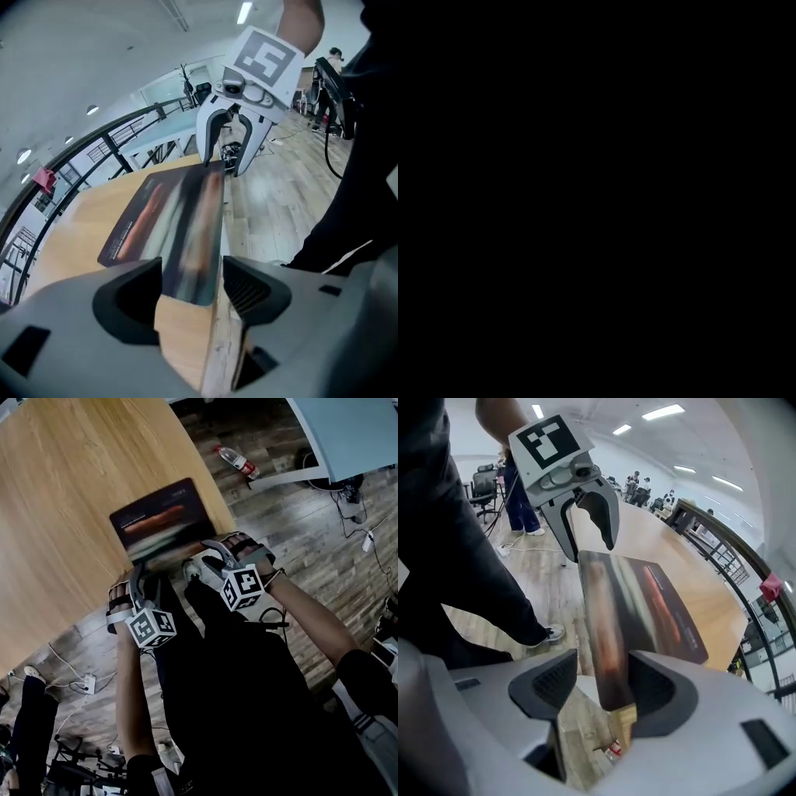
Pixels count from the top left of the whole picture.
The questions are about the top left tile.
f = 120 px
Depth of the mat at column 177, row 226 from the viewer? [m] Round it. 0.16 metres
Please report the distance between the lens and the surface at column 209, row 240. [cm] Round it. 13 centimetres
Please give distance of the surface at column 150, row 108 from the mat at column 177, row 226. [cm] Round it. 187 centimetres
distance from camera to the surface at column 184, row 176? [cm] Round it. 24 centimetres
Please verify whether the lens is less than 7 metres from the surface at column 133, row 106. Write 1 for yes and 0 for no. 1
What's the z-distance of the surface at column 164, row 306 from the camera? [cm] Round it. 10 centimetres
